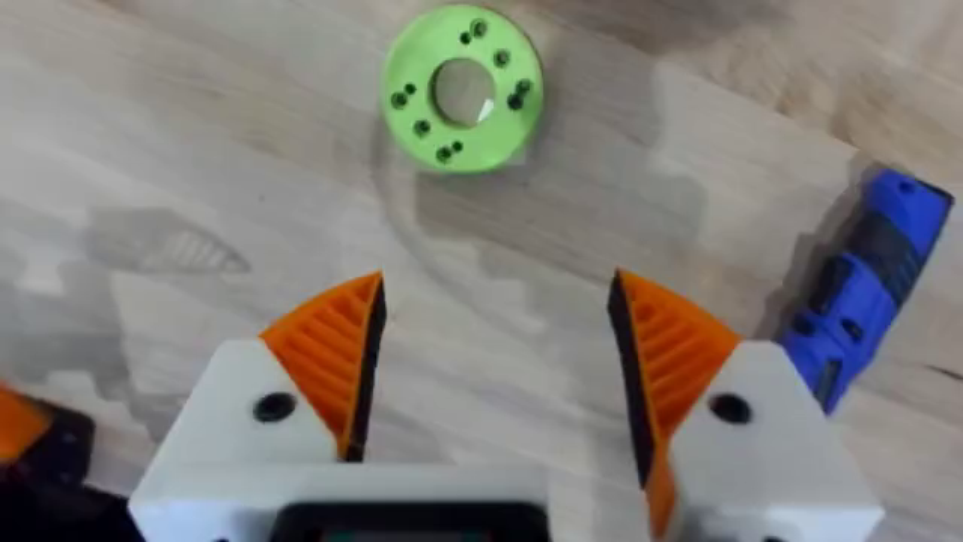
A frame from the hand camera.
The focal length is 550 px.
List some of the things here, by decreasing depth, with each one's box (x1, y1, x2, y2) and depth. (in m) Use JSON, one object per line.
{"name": "blue power tool", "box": [778, 170, 954, 414], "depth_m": 0.317}
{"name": "green round disc", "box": [381, 5, 543, 173], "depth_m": 0.288}

